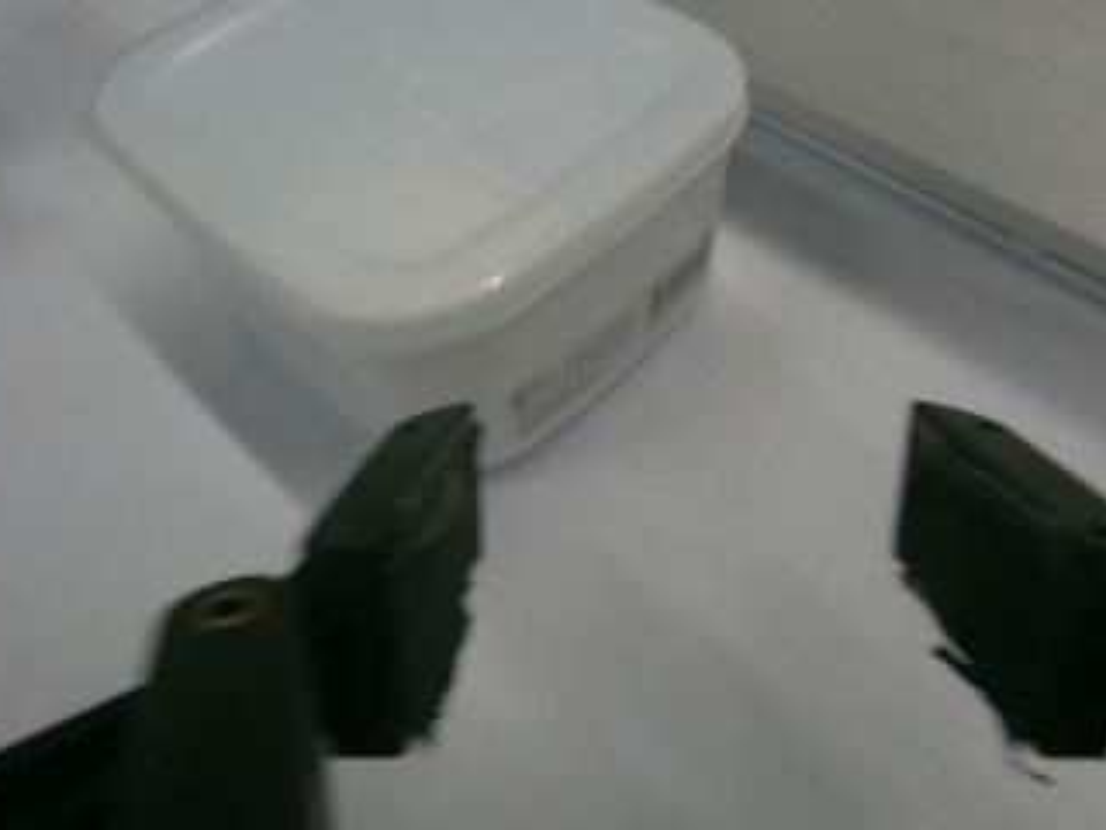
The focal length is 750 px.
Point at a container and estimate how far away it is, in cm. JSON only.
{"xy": [530, 223], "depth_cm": 13.4}
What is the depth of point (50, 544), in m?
0.175
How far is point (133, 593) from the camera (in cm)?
16.8
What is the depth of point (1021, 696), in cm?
7.5
